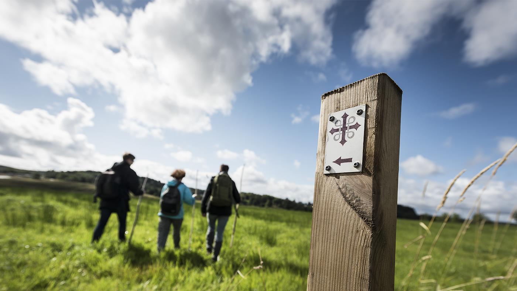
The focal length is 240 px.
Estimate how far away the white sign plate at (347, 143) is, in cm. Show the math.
Endpoints: (347, 108), (342, 173)
Physical size: about 28.5 cm
Size in pixels = sqrt((347 - 342)^2 + (173 - 108)^2) = 65 px
Distance = focal length * physical size / size in pixels = 240 * 28.5 / 65 = 105.2 cm
